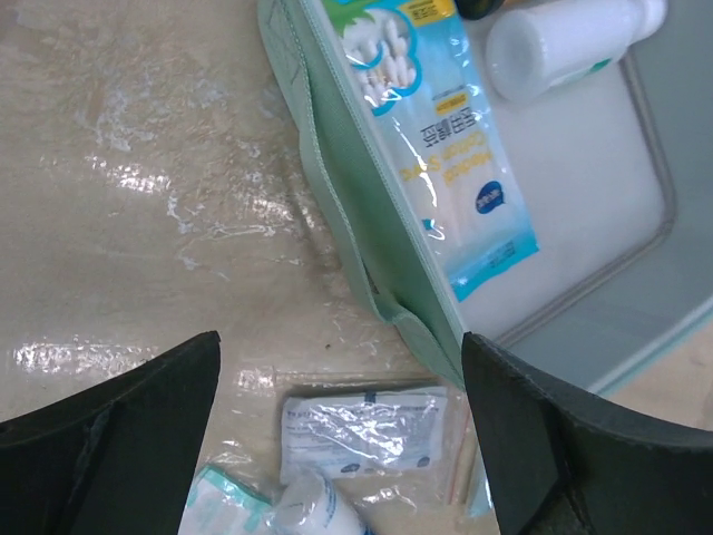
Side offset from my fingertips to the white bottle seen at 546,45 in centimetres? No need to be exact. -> right by 10 cm
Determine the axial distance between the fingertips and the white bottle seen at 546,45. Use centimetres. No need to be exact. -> 15 cm
